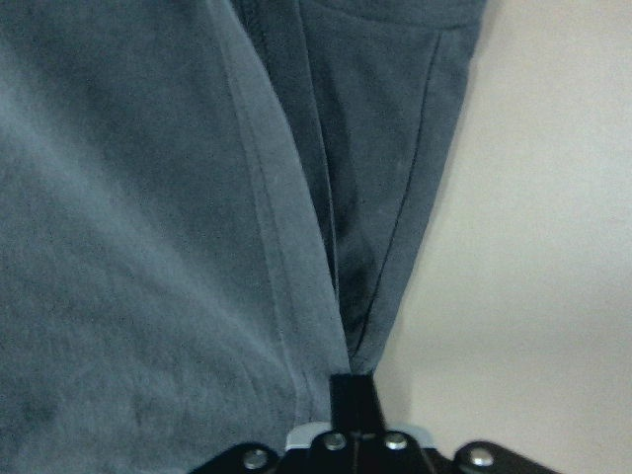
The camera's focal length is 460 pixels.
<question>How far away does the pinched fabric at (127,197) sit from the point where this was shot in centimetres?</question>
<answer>About 20.1 centimetres.</answer>
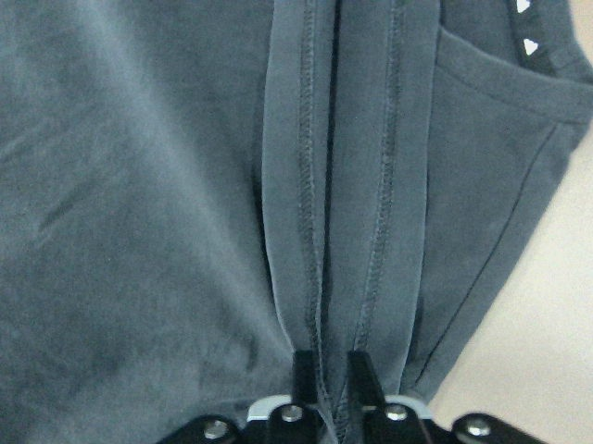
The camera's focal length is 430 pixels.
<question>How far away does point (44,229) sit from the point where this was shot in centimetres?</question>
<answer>About 22.2 centimetres.</answer>
